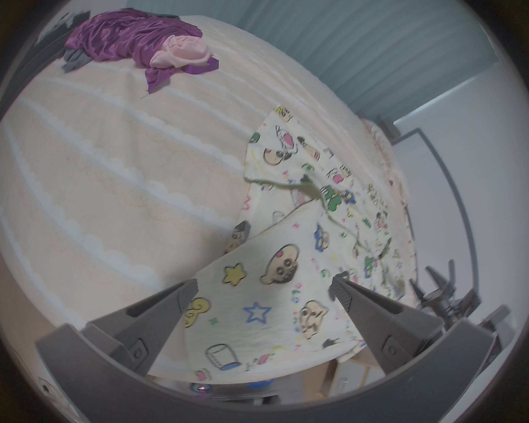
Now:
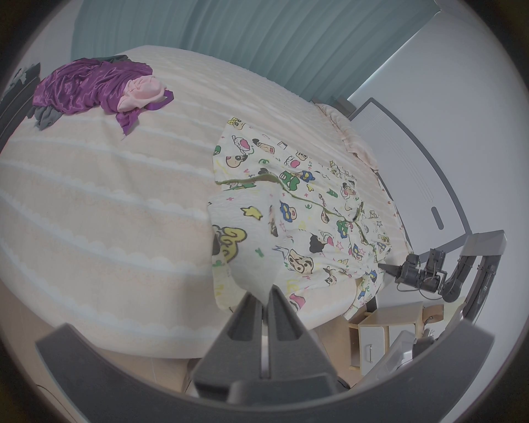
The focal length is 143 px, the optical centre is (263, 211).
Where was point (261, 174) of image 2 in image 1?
[303, 182]
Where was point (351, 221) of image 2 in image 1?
[377, 258]
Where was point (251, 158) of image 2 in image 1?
[294, 159]
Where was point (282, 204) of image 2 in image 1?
[318, 227]
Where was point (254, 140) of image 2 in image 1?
[299, 139]
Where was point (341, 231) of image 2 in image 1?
[367, 269]
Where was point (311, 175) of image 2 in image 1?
[353, 197]
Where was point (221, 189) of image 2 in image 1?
[249, 190]
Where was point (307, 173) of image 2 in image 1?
[349, 194]
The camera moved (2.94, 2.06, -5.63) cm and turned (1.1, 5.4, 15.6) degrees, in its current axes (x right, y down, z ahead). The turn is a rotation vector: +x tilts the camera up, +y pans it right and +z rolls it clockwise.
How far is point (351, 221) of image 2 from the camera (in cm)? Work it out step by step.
Match in image 1: (377, 258)
Lens distortion: too large to triangulate
Estimated depth ≈ 38.2 cm
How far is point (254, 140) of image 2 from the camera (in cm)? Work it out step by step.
Match in image 1: (299, 139)
Lens distortion: too large to triangulate
Estimated depth ≈ 33.5 cm
